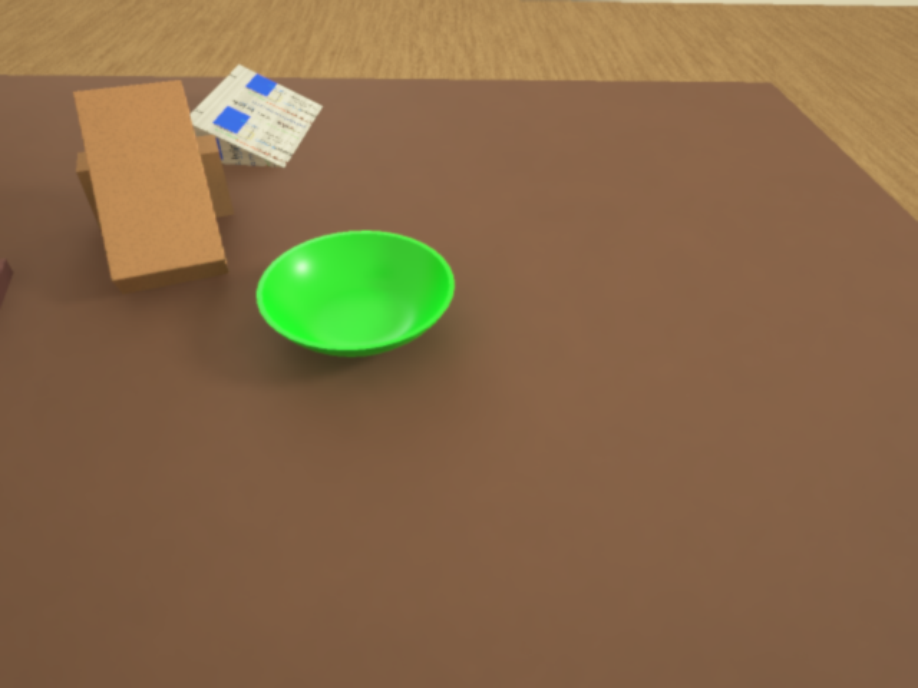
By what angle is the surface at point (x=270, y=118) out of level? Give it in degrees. 25
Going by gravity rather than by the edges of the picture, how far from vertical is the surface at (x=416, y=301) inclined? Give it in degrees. 59
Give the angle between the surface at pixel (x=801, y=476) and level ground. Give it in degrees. 0
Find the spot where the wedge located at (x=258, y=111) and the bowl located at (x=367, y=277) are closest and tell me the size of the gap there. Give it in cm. 17.1
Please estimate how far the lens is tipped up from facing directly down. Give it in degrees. 48
